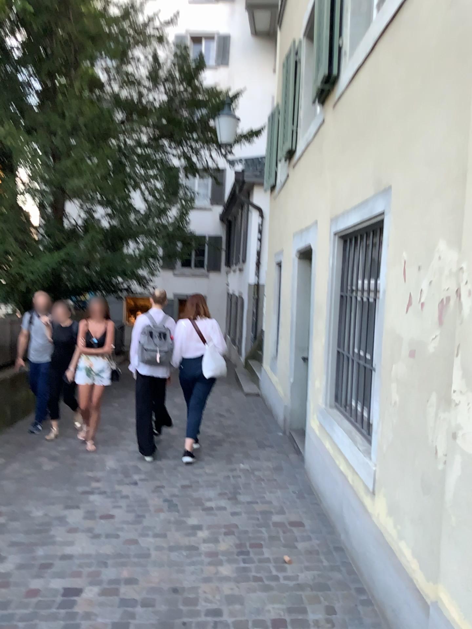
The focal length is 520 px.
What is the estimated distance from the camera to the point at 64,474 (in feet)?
14.6

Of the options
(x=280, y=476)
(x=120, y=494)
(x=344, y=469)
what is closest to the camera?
(x=344, y=469)

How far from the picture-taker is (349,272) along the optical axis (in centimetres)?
377

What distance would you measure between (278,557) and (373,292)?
167 cm

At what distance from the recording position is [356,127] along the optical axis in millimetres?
3369

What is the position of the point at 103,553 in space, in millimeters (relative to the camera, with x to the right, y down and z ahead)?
(-775, 1444, 3064)

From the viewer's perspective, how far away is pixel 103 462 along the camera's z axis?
4801 millimetres

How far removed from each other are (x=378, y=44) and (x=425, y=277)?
1.56 meters

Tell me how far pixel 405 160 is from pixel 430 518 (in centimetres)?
159

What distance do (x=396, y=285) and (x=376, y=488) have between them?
3.52 feet

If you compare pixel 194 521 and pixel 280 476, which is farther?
pixel 280 476

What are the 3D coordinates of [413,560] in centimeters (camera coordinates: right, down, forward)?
(73, 104, 214)

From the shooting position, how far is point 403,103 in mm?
2514

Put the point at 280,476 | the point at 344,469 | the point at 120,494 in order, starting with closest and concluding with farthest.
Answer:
1. the point at 344,469
2. the point at 120,494
3. the point at 280,476

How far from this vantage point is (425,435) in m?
2.12

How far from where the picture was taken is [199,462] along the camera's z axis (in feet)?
15.8

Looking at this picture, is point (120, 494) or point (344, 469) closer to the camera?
point (344, 469)

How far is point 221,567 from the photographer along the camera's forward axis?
2908 mm

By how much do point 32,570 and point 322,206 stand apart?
11.0ft

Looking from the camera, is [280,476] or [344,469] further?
[280,476]

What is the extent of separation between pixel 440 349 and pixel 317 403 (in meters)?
2.42

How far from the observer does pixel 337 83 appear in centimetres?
374

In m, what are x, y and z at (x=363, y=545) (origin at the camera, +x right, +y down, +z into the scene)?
(0.69, 1.27, 2.77)
